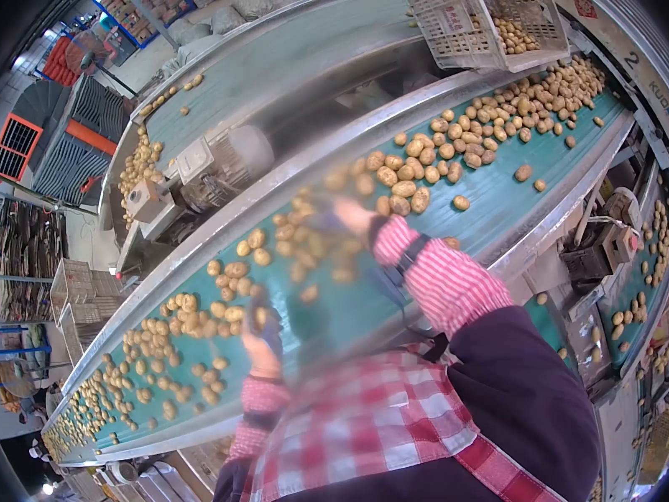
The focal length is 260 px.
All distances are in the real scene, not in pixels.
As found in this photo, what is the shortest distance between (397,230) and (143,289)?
702mm

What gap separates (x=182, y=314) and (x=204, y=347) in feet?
0.342

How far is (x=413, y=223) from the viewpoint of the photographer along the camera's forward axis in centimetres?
58.6

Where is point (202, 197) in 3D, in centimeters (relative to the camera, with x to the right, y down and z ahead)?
(-31.3, -12.9, 54.6)

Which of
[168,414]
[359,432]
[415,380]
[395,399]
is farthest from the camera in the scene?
[168,414]

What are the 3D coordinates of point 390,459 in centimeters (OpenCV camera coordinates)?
(4.5, 16.7, 15.3)

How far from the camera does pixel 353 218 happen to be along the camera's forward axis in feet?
1.406

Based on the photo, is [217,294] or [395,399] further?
[217,294]

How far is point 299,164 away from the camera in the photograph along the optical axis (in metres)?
0.569

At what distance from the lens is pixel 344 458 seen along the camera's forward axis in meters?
0.170

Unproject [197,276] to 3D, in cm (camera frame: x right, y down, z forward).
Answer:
(-36.6, 6.4, 61.5)

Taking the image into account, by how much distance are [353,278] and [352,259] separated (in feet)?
0.134

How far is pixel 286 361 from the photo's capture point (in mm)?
575

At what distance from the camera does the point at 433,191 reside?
1.897 ft

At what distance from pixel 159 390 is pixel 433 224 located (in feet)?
3.000

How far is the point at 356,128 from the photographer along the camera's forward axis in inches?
21.68

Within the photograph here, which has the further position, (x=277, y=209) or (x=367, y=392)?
(x=277, y=209)

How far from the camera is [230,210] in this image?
0.584 m

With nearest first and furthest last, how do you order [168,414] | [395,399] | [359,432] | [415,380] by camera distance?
[359,432] < [395,399] < [415,380] < [168,414]

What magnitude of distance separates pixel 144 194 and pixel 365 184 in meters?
0.508

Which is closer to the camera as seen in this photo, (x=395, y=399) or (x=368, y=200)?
(x=395, y=399)

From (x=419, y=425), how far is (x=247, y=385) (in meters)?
0.305

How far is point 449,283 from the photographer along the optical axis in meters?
0.316
